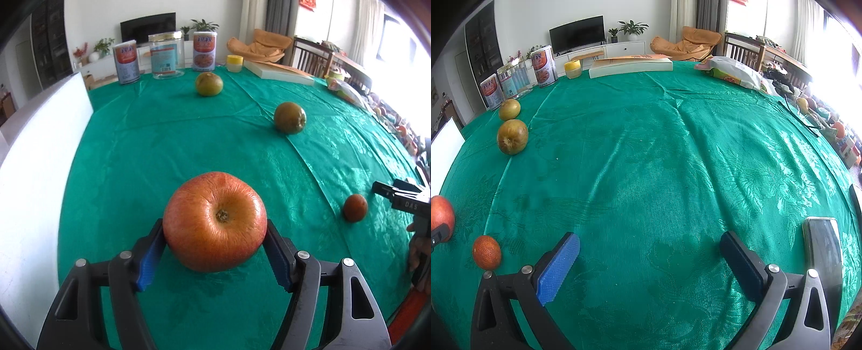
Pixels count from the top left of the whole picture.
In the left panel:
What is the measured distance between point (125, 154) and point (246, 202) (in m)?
0.164

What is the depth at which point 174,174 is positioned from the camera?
0.560 feet

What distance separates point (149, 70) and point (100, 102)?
2373 mm

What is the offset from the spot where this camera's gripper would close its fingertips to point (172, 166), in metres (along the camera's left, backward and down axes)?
(0.044, -0.047, -0.048)

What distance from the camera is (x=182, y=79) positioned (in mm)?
351

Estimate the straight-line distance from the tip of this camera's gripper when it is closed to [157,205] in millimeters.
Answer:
55

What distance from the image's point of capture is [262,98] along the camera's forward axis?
0.297m

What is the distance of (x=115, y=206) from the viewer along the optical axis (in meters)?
0.144

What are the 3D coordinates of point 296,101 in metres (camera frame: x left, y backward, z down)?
(-0.184, -0.309, -0.172)

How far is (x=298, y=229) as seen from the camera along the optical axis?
13.7 cm

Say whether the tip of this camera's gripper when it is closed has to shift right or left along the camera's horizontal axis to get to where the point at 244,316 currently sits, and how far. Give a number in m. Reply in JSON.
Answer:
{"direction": "right", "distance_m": 0.023}

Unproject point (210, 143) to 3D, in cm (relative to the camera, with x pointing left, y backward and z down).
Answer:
(0.4, -20.3, -4.4)

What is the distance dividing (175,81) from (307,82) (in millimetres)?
408

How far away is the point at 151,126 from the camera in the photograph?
0.223 meters

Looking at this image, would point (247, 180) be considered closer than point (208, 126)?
Yes

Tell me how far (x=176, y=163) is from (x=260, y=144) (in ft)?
0.354

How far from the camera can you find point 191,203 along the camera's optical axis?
0.089 meters

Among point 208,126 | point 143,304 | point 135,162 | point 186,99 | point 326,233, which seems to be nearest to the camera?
point 143,304

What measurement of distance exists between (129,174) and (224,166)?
106mm

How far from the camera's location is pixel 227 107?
261 millimetres

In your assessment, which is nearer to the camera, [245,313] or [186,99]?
[245,313]

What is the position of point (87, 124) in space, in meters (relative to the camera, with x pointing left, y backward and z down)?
(0.237, -0.235, -0.102)

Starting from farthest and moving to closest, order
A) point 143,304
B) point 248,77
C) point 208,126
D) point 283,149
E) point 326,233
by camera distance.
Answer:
point 248,77 > point 208,126 > point 283,149 > point 326,233 > point 143,304

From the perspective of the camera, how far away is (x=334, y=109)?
0.319 metres

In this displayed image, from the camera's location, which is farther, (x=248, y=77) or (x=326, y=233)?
(x=248, y=77)

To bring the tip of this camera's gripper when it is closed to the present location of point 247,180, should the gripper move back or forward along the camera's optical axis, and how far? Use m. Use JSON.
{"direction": "forward", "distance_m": 0.039}

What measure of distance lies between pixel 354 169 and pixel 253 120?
0.593 feet
